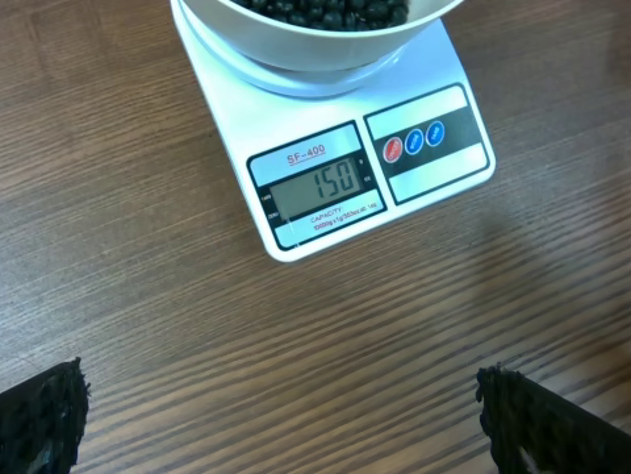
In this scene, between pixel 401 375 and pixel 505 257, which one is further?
pixel 505 257

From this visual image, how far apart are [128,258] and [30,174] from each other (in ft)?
0.24

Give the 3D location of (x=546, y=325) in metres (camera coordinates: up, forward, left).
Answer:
(-0.057, 0.278, -0.147)

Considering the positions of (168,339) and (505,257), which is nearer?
(168,339)

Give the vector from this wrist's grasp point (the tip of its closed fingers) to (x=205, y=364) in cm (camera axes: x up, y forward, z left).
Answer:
(-3.7, 14.2, 5.6)

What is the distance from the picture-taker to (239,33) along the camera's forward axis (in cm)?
17.5

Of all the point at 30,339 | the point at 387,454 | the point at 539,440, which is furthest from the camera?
the point at 387,454

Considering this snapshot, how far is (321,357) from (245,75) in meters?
0.16

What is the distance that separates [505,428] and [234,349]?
0.17m

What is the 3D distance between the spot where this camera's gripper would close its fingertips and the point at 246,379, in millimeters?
156

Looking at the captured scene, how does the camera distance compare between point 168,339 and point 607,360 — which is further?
point 607,360

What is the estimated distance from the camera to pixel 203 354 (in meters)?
0.24

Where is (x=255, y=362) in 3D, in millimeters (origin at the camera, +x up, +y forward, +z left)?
(-72, 242, 34)

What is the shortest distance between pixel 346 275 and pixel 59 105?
0.635ft

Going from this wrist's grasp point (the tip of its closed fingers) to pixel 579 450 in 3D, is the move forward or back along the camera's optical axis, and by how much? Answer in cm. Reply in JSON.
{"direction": "back", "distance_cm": 2.5}

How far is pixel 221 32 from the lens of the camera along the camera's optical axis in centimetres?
18.7

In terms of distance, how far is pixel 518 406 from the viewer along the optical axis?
88mm

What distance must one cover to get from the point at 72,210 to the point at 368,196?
167 mm

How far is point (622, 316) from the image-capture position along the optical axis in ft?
0.95

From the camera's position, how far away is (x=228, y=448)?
234 mm

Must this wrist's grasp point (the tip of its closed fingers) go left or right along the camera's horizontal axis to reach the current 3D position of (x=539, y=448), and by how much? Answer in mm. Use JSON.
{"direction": "right", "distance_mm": 48}

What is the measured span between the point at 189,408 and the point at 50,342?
0.08m

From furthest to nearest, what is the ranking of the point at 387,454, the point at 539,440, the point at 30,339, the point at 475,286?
the point at 475,286 → the point at 387,454 → the point at 30,339 → the point at 539,440

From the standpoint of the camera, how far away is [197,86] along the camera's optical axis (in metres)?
0.25

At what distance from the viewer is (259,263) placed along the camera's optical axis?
9.78 inches

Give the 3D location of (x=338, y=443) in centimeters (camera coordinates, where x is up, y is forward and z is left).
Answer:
(-11.9, 24.6, -1.3)

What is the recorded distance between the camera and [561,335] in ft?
0.92
